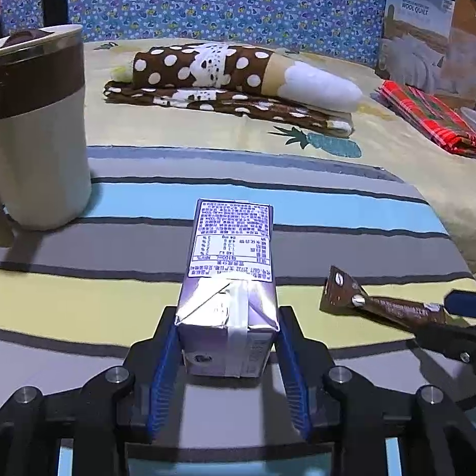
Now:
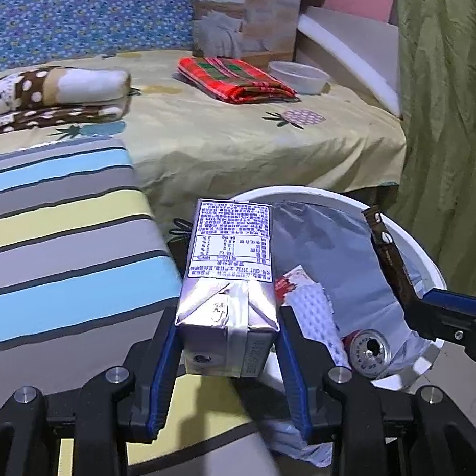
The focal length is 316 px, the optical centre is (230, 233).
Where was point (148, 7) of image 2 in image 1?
[338, 11]
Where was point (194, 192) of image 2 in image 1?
hidden
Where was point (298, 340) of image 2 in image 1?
on the gripper
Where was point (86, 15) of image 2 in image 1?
[274, 2]
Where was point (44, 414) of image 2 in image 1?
on the gripper
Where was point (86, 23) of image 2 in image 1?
[272, 11]
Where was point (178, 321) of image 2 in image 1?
on the gripper
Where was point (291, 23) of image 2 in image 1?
out of view
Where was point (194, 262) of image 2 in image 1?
moved
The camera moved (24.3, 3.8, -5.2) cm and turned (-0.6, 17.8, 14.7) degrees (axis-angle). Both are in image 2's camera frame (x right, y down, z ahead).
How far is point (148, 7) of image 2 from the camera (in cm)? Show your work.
Same point in image 1: (338, 11)
Lens distortion: too large to triangulate
Estimated depth ~ 110.6 cm
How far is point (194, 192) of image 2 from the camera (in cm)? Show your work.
Same point in image 1: hidden, so can't triangulate
Estimated depth ~ 60.4 cm
